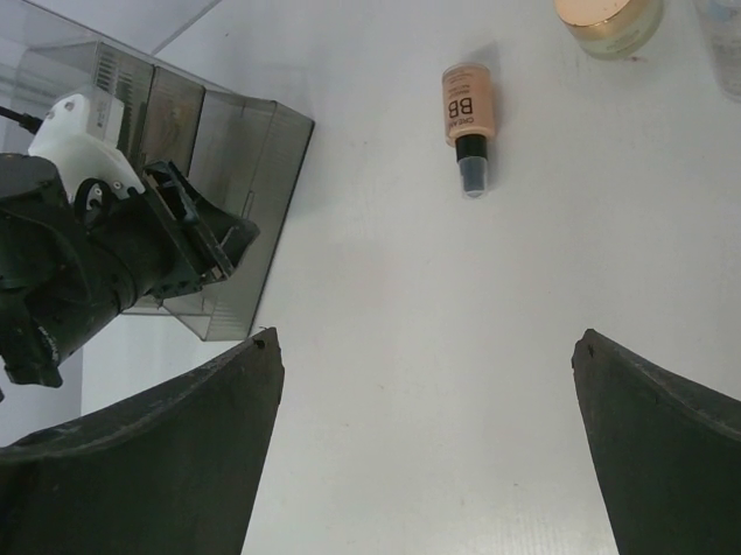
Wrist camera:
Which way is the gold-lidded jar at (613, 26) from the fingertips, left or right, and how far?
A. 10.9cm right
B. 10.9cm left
A.

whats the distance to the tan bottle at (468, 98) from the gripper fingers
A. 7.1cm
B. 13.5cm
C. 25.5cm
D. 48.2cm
C.

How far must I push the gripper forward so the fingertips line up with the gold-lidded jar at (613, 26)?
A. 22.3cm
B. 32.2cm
A.

